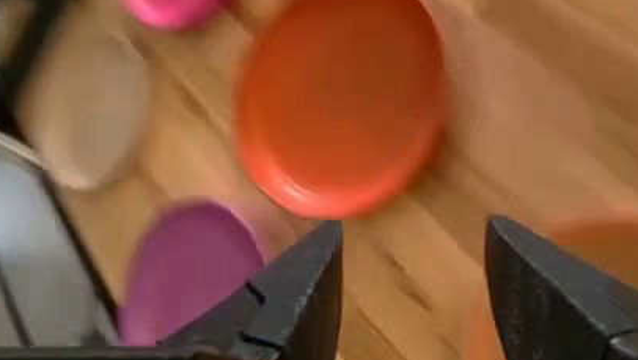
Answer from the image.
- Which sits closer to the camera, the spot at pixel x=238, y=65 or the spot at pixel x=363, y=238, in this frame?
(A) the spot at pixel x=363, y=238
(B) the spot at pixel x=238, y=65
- A
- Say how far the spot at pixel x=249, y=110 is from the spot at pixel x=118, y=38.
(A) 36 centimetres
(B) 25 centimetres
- B
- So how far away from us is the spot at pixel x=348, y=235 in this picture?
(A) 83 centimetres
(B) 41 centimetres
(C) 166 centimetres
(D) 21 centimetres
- B
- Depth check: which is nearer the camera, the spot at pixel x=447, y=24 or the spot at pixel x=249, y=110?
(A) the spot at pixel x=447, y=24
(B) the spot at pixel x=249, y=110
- A
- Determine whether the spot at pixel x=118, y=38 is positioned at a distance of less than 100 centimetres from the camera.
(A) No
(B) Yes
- B
